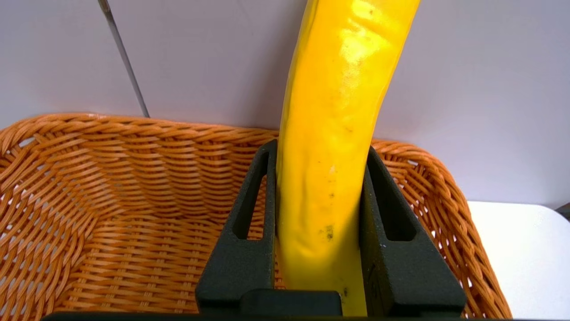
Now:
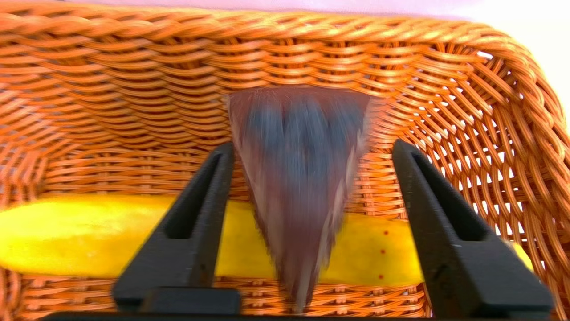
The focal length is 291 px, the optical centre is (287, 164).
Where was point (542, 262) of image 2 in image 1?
[468, 319]
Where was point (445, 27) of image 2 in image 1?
[382, 144]
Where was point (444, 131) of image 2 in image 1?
hidden
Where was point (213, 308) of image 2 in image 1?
on the gripper
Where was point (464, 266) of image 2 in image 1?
on the gripper
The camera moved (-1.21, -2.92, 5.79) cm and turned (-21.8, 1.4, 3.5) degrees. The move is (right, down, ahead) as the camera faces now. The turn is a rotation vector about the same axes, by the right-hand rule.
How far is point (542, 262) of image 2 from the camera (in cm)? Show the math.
In image 1: (468, 319)
Lens distortion: small
Corrected for the turn = (468, 319) rotated by (21.8, -1.4, -3.5) degrees = (445, 185)
Shift in x = 445 - 542 = -97 px
Pixels from centre = 445 - 287 = 158 px
Depth = (focal length · move right - pixels from centre · move ahead) / shift = (291 · (-1.21) - 158 · 5.79) / (-97) = (-352.11 - 914.82) / (-97) = -1266.93 / (-97) = 13.1 cm
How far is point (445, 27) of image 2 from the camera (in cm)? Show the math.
In image 1: (382, 144)
Lens distortion: small
Corrected for the turn = (382, 144) rotated by (21.8, -1.4, -3.5) degrees = (379, 18)
Shift in x = 379 - 445 = -66 px
Pixels from centre = 379 - 287 = 92 px
Depth = (focal length · move right - pixels from centre · move ahead) / shift = (291 · (-1.21) - 92 · 5.79) / (-66) = (-352.11 - 532.68) / (-66) = -884.79 / (-66) = 13.4 cm
